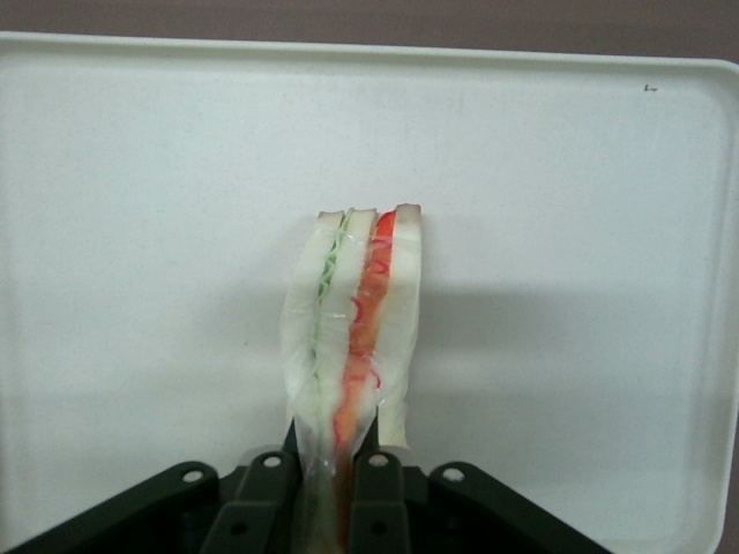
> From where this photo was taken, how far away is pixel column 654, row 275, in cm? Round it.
22
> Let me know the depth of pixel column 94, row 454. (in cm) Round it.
22
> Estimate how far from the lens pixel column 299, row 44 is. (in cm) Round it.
20
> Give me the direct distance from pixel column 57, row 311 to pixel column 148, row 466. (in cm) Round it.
9
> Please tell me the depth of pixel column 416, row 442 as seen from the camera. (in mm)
228
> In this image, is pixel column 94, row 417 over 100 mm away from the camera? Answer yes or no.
Yes.
